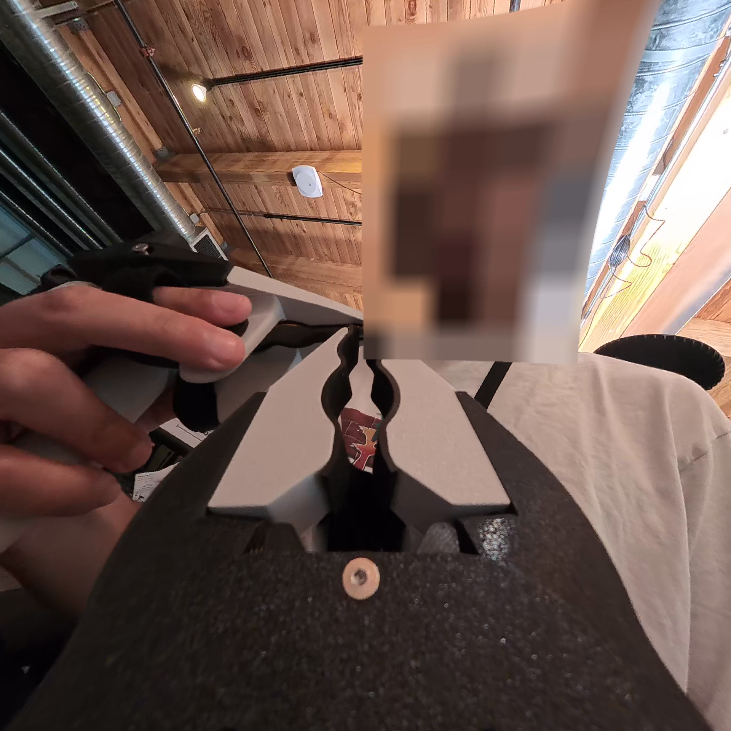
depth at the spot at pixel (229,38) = 237.5 centimeters
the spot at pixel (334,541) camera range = 23.7 centimeters
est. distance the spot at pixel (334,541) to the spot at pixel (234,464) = 19.9 centimeters
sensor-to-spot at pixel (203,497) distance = 6.6 centimeters
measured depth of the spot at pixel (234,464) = 7.3 centimeters
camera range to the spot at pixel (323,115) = 254.1 centimeters
